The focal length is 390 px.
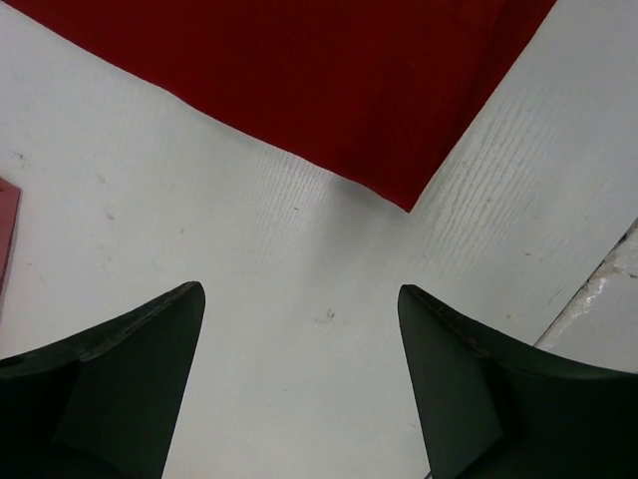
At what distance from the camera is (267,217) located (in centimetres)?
28.1

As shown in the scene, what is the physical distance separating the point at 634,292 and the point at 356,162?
0.197m

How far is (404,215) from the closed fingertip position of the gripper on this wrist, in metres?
0.134

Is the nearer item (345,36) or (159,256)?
(345,36)

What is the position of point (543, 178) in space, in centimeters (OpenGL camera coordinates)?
(14.0, 4.1, -23.6)

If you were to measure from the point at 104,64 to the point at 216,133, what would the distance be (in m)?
0.093

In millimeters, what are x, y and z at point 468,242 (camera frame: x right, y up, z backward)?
(102, 2, -258)

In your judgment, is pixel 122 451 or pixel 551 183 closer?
pixel 122 451

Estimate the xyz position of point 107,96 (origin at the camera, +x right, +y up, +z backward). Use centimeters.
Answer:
(-14.8, 10.7, -27.6)

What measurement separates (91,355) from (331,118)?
0.671ft

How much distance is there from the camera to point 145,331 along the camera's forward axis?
100 mm

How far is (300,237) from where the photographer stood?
0.281 m

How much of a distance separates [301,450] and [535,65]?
0.345 metres

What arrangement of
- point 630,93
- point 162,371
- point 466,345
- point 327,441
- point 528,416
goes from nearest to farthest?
point 528,416 → point 466,345 → point 162,371 → point 630,93 → point 327,441

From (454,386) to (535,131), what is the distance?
0.195 metres

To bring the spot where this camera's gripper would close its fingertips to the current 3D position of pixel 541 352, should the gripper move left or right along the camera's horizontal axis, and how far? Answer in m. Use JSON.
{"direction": "right", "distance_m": 0.054}

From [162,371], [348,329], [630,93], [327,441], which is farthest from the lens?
[327,441]

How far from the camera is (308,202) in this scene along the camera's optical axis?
10.68 inches

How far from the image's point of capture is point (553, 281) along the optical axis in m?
0.255

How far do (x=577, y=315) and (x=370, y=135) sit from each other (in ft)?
0.602

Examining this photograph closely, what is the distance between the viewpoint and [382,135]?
24.3 centimetres

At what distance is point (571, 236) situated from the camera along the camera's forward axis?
243 millimetres

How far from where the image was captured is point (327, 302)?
29.4cm

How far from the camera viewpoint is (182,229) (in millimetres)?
299

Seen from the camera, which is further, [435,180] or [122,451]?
[435,180]

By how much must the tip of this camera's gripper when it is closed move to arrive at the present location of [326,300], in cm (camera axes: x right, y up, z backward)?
(1.5, -2.5, -14.5)

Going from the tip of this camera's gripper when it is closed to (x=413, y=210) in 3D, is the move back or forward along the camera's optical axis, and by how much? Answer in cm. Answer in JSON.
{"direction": "forward", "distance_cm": 10.9}
